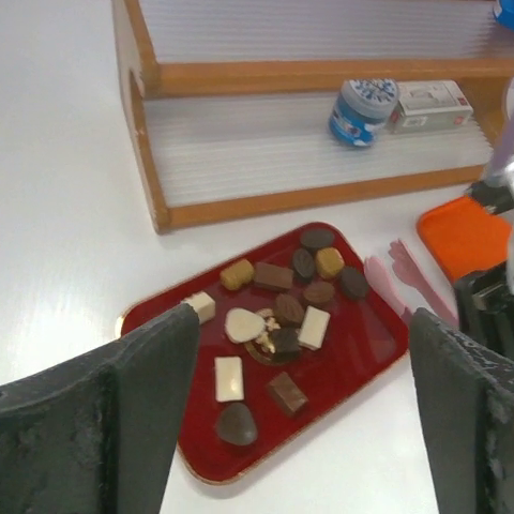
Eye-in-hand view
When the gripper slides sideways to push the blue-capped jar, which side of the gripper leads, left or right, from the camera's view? Right
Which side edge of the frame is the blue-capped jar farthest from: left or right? Left
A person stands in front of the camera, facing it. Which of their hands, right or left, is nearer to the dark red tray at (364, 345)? Left
